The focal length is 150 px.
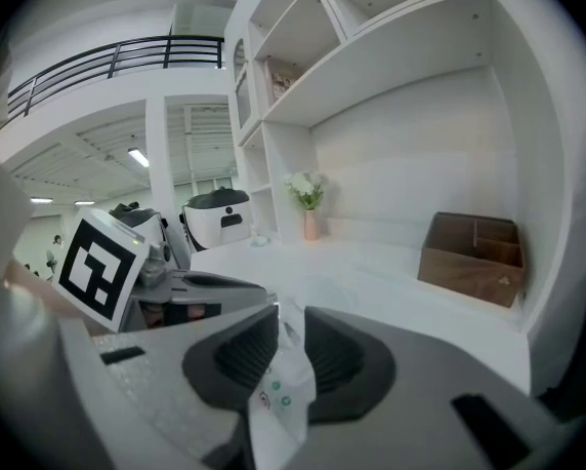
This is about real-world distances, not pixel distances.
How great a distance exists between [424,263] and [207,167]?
14.377 feet

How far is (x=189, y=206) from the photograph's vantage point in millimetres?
1001

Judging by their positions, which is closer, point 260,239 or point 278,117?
point 278,117

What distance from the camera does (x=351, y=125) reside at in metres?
0.470

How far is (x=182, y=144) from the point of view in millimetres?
2482

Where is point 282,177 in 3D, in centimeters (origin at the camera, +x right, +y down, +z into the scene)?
(-4.3, -22.5, 57.7)

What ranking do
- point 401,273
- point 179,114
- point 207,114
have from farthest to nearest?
point 207,114 → point 179,114 → point 401,273

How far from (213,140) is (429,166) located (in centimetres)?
370.0

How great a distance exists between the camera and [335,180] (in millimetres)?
605

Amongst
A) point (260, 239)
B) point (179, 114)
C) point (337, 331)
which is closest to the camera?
point (337, 331)

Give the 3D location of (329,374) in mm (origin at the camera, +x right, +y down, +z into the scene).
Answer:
(22, 85, 74)

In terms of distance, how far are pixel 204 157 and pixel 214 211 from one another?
3259 millimetres

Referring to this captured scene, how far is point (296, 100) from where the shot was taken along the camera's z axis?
0.385 m

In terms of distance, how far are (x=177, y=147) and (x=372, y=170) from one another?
371.8cm

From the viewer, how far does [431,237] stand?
10.73 inches

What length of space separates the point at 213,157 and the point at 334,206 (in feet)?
13.051

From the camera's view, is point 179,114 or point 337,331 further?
point 179,114

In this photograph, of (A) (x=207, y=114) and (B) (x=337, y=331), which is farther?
(A) (x=207, y=114)

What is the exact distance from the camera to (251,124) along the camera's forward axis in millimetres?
541

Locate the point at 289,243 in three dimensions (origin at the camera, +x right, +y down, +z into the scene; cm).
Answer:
(-1.5, 3.6, 63.8)

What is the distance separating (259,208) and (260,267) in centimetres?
42.3

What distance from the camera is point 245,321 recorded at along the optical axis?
8.3 centimetres

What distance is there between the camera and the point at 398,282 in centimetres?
27.8
